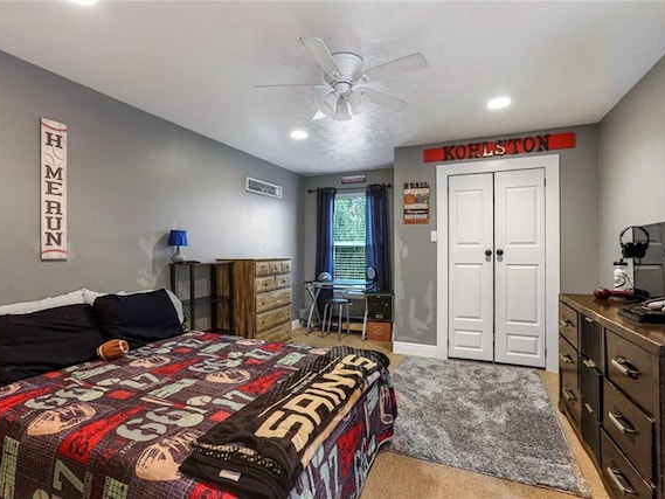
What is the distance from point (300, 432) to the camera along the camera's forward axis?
3.84ft

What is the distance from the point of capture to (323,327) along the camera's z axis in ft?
16.9

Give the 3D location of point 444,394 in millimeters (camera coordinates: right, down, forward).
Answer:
(948, 1226, 2948)

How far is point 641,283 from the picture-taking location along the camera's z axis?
89.0 inches

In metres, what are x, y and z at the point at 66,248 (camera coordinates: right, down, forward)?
(-1.86, -0.01, 2.37)

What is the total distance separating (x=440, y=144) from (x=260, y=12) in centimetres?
272

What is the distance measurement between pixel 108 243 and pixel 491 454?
3052 millimetres

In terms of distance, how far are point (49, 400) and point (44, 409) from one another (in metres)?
0.10

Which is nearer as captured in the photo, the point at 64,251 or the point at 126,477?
the point at 126,477

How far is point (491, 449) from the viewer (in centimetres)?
214

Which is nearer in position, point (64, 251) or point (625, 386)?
point (625, 386)

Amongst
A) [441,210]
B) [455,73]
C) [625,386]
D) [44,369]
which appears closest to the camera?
[625,386]

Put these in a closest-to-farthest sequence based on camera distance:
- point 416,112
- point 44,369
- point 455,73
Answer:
1. point 44,369
2. point 455,73
3. point 416,112

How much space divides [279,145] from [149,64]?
1.89m

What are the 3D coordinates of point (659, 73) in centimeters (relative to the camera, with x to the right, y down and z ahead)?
(206, -111, 223)

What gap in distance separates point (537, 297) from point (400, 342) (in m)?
1.54

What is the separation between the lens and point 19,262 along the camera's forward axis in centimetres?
211

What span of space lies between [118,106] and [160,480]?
9.15 ft

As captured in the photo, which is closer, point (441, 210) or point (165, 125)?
point (165, 125)

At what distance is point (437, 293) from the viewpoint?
3.96 meters

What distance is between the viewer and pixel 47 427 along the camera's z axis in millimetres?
1290

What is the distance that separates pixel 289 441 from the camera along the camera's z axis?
3.65 ft

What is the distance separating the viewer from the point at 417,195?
404 centimetres
